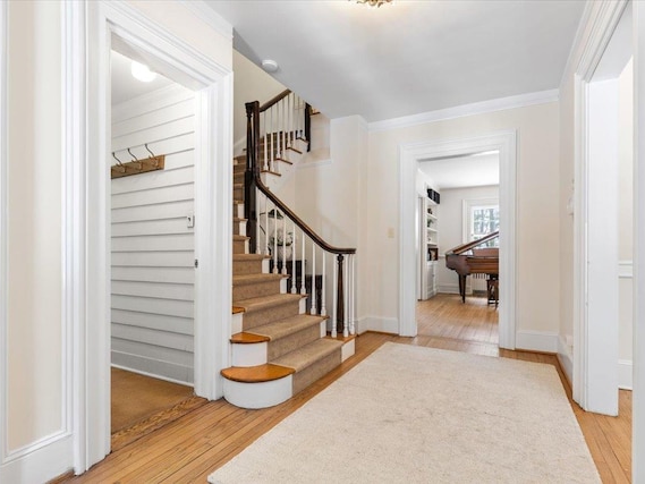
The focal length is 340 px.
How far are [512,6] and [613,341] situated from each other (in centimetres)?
212

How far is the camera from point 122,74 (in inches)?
113

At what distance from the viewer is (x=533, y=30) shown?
227cm

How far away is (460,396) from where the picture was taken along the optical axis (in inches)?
88.8

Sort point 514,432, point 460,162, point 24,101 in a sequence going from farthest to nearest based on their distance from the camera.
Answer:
point 460,162 → point 514,432 → point 24,101

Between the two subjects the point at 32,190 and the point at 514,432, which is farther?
the point at 514,432

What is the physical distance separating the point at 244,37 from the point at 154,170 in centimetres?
126

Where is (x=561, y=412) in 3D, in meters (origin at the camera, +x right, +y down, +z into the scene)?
(1.46, 1.04, 2.02)

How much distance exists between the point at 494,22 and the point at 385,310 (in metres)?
2.89

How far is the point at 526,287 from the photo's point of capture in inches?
128

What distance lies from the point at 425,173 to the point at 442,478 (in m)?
5.83

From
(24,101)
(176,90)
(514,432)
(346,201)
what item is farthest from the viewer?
(346,201)

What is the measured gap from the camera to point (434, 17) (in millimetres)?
2179

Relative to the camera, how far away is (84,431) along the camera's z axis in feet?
5.07

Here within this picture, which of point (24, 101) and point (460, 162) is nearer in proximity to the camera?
point (24, 101)

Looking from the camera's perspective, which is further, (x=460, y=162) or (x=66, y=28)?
(x=460, y=162)

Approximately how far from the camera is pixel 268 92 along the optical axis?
5192 millimetres

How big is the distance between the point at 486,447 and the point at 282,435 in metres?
1.04

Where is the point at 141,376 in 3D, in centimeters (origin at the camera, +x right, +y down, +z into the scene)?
(-148, 110, 280)

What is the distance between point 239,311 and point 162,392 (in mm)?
813

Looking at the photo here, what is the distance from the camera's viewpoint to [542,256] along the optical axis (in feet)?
10.4

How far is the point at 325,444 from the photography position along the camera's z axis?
171 cm

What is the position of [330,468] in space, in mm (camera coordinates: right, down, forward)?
(38, 1022, 1524)
